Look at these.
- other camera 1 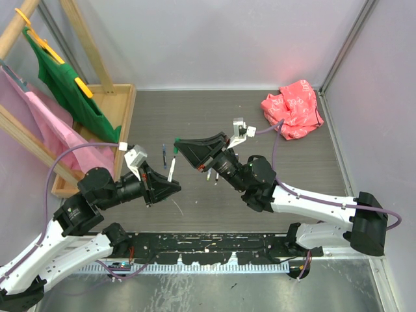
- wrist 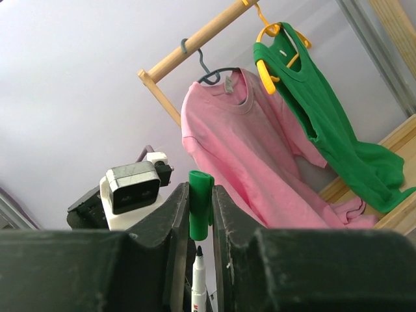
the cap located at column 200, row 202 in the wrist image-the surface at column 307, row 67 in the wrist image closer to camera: The cap located at column 200, row 202 in the wrist image
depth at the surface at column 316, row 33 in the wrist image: 68.3 cm
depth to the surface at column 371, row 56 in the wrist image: 70.3 cm
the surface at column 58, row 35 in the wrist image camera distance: 59.2 cm
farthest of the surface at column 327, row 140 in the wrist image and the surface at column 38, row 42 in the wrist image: The surface at column 38, row 42 in the wrist image
